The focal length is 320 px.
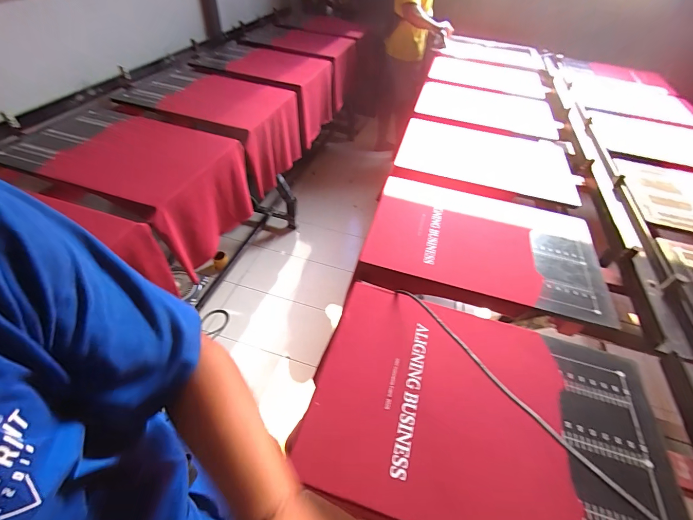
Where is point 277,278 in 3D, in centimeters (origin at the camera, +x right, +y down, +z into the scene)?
(-41.6, 11.4, 196.1)

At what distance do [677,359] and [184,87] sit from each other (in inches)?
77.88

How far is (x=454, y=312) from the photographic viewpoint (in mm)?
728

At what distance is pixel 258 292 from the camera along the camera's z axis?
1.866 meters

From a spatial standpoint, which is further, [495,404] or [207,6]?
[207,6]

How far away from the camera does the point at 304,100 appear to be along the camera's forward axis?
5.558 ft

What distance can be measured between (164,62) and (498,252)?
6.362ft

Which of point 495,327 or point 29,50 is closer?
point 495,327

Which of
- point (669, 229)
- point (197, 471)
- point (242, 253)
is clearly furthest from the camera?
point (242, 253)

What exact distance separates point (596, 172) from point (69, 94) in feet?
6.697

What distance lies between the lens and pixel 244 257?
78.89 inches

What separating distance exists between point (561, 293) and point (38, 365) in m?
0.916

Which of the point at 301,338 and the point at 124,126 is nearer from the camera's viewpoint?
the point at 124,126

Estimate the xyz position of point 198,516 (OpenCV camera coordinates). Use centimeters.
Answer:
(-17.9, 31.2, 39.2)

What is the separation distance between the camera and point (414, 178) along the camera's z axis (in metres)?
1.083

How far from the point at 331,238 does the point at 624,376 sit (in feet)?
5.771

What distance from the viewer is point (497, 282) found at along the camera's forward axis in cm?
78.8

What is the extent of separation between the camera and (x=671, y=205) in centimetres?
111.5

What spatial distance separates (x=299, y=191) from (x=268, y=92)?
1.170m

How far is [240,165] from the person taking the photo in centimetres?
116.8

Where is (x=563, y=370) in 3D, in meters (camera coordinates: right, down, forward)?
(0.428, 0.218, 0.639)

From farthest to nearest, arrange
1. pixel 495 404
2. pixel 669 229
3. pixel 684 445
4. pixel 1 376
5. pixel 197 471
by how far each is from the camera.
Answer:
pixel 669 229
pixel 684 445
pixel 495 404
pixel 197 471
pixel 1 376

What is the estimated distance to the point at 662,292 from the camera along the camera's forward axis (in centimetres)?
79.8
